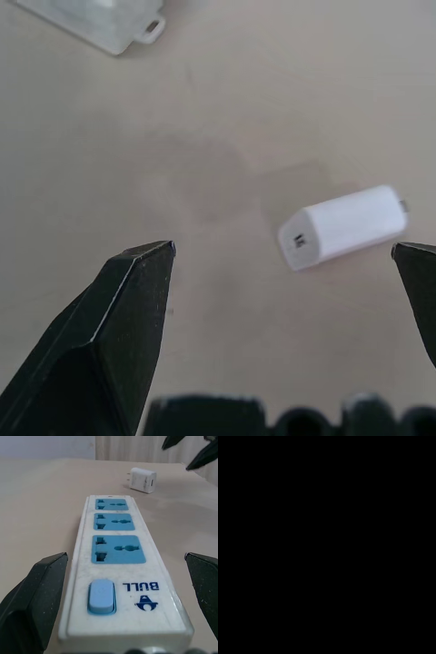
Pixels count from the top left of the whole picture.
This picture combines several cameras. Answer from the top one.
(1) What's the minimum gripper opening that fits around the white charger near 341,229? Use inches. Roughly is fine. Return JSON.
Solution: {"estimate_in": 1}
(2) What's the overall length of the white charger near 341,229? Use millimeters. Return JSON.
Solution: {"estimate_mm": 58}
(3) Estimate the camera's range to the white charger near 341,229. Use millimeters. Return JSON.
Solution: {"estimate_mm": 144}
